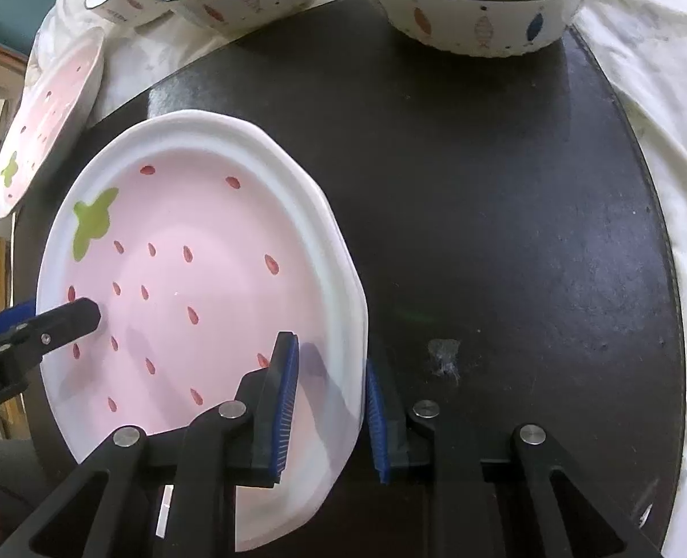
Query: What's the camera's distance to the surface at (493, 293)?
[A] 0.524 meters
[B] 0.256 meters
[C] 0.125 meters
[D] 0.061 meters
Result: C
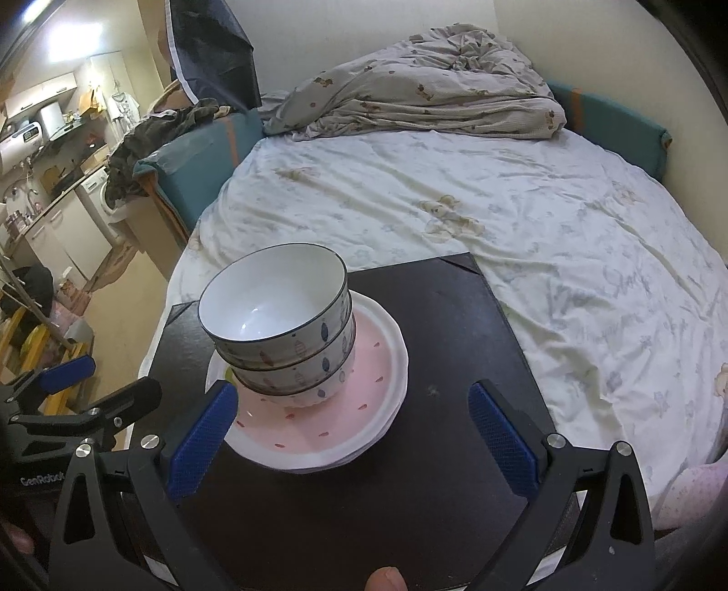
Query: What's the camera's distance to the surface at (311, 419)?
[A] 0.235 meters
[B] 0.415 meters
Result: A
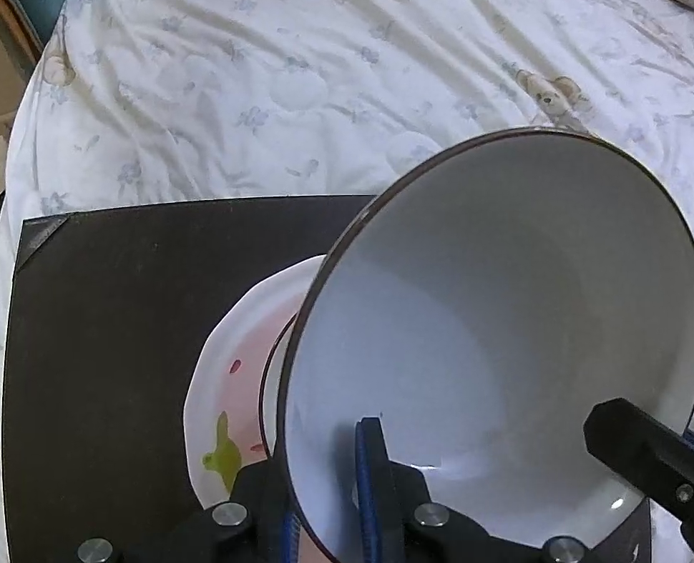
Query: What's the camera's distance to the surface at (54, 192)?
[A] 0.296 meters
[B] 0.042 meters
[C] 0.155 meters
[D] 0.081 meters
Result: A
